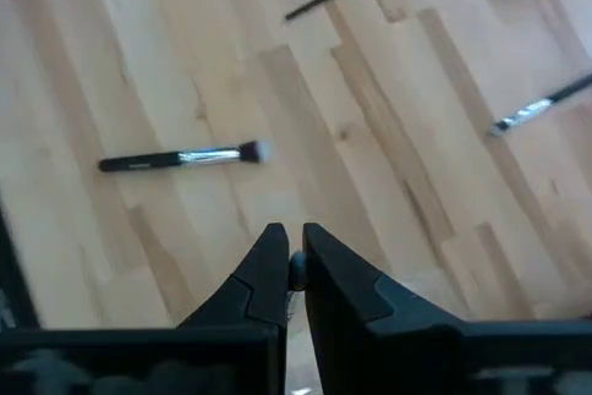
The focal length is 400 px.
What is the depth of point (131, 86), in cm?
34.1
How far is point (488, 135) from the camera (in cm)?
33.1
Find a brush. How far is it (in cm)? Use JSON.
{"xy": [253, 153], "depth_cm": 32.3}
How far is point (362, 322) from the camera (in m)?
0.061
